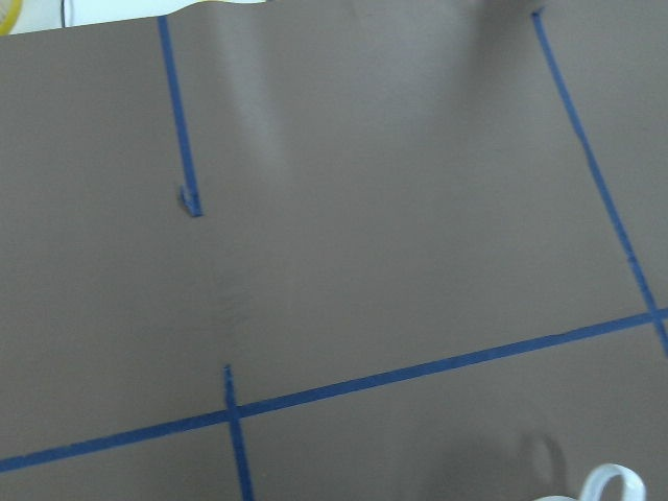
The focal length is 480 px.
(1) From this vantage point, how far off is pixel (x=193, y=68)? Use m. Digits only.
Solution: 0.485
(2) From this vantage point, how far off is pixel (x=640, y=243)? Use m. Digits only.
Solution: 0.475
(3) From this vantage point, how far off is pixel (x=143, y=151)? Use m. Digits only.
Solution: 0.459
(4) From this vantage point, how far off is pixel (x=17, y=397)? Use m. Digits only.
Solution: 0.396
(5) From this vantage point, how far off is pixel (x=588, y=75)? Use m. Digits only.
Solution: 0.521
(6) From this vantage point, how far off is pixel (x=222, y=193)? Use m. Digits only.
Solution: 0.455
